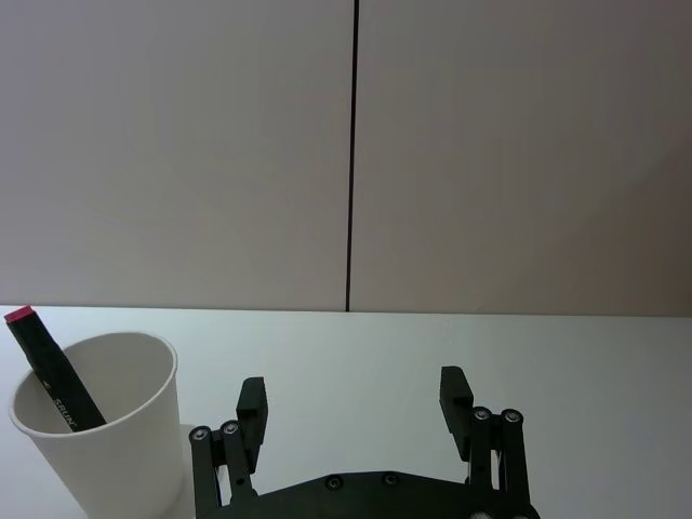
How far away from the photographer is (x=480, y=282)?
50.0 centimetres

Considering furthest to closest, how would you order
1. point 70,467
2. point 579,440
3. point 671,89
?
1. point 671,89
2. point 579,440
3. point 70,467

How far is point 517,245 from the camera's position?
1.557 ft

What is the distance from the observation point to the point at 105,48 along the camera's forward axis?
37.6 centimetres

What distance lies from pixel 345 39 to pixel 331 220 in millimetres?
175

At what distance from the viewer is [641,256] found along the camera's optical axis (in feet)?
1.575

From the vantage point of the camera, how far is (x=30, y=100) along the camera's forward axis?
15.62 inches

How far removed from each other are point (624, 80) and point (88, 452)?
506 millimetres

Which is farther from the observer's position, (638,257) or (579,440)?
(638,257)

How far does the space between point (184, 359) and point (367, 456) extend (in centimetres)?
21.2

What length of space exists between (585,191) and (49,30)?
1.743 feet

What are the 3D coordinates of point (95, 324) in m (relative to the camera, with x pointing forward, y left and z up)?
(0.479, 0.281, -0.074)

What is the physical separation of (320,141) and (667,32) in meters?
0.319

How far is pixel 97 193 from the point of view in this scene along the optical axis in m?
0.443

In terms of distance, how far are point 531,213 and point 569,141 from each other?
0.080 m

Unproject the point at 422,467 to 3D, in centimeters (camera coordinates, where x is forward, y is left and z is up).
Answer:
(33.9, -6.3, -16.6)

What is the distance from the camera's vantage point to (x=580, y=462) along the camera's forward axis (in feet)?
1.138

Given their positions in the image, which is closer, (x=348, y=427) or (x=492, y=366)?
(x=348, y=427)

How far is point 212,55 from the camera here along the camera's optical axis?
37.9 cm

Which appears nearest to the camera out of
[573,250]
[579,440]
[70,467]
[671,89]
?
[70,467]

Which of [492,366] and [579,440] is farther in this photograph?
[492,366]

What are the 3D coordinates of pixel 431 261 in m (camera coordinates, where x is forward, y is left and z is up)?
(0.485, -0.100, -0.001)

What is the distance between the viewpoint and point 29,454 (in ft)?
1.110
